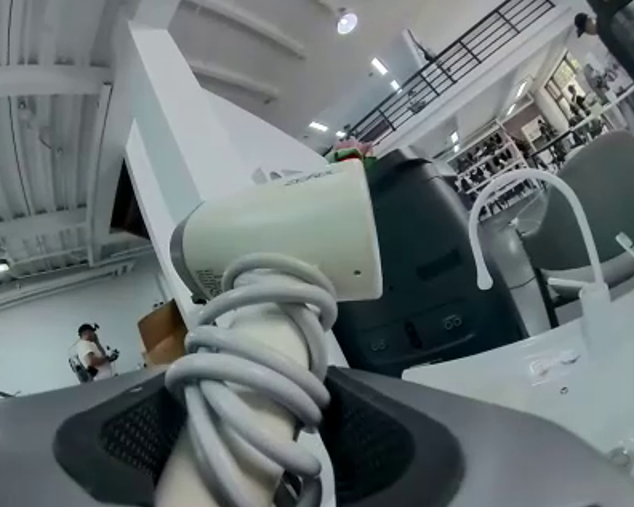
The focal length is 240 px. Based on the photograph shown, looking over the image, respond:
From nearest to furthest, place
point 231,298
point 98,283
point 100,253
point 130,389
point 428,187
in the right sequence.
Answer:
point 130,389
point 231,298
point 428,187
point 100,253
point 98,283

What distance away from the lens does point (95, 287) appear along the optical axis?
2.79 meters

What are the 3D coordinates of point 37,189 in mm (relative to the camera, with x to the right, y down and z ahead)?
(-2567, -615, 1281)

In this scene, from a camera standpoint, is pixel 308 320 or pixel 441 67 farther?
pixel 441 67

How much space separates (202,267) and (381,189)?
65.7cm

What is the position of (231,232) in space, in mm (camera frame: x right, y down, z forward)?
(-38, -9, 104)

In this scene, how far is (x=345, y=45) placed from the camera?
181.86 inches

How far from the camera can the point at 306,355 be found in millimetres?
89

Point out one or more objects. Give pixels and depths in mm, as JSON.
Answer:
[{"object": "handle", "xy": [245, 386], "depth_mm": 69}]

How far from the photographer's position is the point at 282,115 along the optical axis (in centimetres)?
572.1

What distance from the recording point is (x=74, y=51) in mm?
725

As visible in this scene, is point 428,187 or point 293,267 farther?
point 428,187

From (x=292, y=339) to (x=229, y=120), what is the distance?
3.01 m

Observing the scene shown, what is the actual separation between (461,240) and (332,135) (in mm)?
6362

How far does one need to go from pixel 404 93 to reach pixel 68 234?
6.93 metres

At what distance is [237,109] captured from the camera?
2723 mm

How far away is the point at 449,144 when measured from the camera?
5.34m

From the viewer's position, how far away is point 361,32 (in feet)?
14.53
